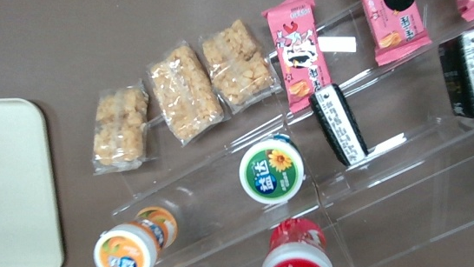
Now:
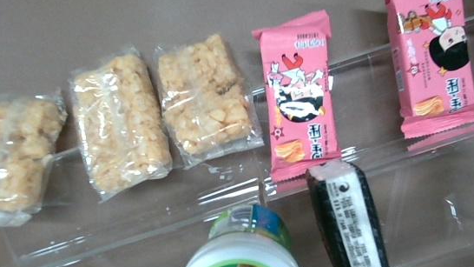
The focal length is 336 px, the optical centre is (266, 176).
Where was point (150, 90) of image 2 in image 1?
[200, 67]
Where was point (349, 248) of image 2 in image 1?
[336, 131]
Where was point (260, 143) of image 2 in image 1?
[279, 88]
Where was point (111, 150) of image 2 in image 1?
[183, 111]
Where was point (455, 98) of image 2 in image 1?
[408, 30]
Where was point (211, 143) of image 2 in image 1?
[247, 94]
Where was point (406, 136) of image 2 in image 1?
[380, 64]
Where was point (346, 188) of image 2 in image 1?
[328, 95]
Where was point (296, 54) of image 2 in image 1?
[292, 22]
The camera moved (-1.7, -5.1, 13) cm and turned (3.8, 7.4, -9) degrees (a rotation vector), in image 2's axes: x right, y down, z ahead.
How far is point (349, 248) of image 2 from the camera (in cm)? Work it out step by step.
Same point in image 1: (336, 131)
Lens distortion: small
With the camera's turn undone = (336, 131) rotated by (-3.8, -7.4, 9) degrees = (296, 162)
Parallax in y = 162 − 248 = -86 px
Pixels from centre = 162 − 176 = -14 px
Depth = (focal length × move down − pixels from centre × move ahead) / parallax = (336 × (-5.1) − (-14) × 13) / (-86) = (-1713.6 − (-182)) / (-86) = -1531.6 / (-86) = 17.8 cm
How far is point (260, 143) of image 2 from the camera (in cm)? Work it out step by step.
Same point in image 1: (279, 88)
Lens distortion: small
With the camera's turn undone = (279, 88) rotated by (-3.8, -7.4, 9) degrees = (248, 111)
Parallax in y = 111 − 143 = -32 px
Pixels from centre = 111 − 176 = -65 px
Depth = (focal length × move down − pixels from centre × move ahead) / parallax = (336 × (-5.1) − (-65) × 13) / (-32) = (-1713.6 − (-845)) / (-32) = -868.6 / (-32) = 27.1 cm
